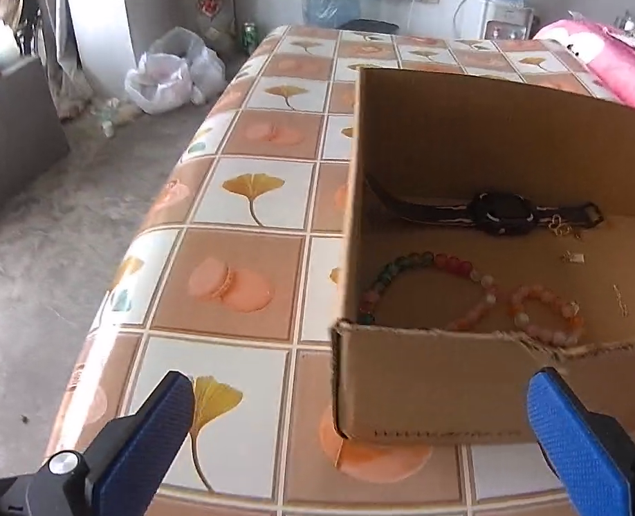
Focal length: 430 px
What's the camera's distance to pixel column 568, row 287? 0.274 m
Say whether pixel column 370, row 106 is located less than 0.17 m from the camera that shot this. (yes/no) no
What's the camera's distance to pixel column 285, row 329? 0.263 m
Any idea how far pixel column 587, row 306 is from pixel column 300, row 340? 0.206 m
Where along the depth axis is pixel column 402, row 155, counting from the camera? 0.320 m
Does pixel column 587, row 306 sit beyond the 0.2 m mark from the camera? (yes/no) yes
Pixel column 300, row 340 and pixel column 602, row 214: which is further from the camera? pixel column 602, row 214
